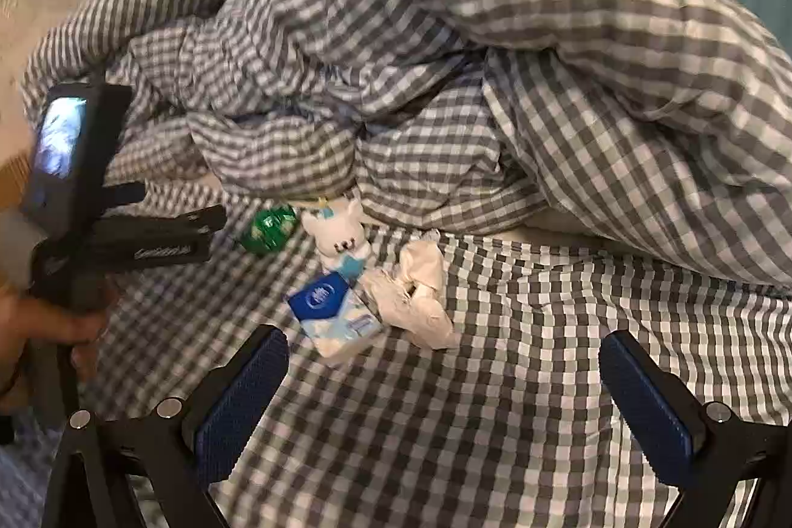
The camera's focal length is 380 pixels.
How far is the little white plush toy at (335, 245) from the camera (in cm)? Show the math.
Actual span ≈ 4.4 cm
Endpoints: (317, 250), (365, 237)
Apparent span = √((365 − 317)² + (250 − 237)²) = 50 px
Distance = focal length × actual span / apparent span = 380 × 4.4 / 50 = 33.4 cm
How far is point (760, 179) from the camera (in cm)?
13.7
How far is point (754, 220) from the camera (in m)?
0.149
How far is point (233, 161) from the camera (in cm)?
41.3
